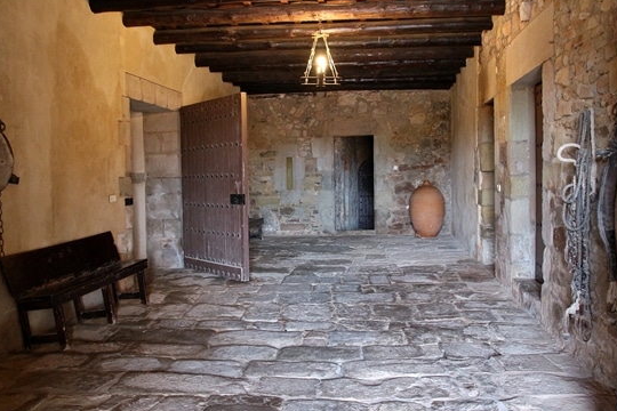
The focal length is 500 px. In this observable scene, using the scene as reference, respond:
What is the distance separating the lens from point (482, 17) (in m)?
5.19

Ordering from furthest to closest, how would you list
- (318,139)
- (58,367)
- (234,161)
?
(318,139) > (234,161) > (58,367)

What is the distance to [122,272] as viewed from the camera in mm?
3871

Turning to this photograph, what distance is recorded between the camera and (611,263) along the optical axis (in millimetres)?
2467

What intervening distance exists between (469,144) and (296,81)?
9.34 feet

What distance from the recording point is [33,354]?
308 cm

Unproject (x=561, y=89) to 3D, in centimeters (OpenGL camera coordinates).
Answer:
(158, 72, -317)

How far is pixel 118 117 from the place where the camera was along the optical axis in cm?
456

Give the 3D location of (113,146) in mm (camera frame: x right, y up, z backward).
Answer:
(-1760, 531, -4500)

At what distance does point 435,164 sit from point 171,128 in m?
5.03

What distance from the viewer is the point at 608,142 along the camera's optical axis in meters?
2.58

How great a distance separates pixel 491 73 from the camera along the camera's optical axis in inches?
209

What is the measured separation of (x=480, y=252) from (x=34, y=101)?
4.88 meters

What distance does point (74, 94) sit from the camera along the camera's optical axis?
3.90 m

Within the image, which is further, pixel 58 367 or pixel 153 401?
pixel 58 367

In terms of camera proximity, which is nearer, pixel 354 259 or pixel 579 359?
pixel 579 359

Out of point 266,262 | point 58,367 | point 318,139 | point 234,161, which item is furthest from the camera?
point 318,139

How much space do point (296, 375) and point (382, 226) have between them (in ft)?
21.7

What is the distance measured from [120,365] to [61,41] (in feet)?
8.04

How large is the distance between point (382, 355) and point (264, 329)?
94 centimetres

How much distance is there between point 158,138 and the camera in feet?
19.5

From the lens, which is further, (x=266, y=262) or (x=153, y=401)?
(x=266, y=262)

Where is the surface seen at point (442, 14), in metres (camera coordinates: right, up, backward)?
(1.25, 1.78, -4.70)
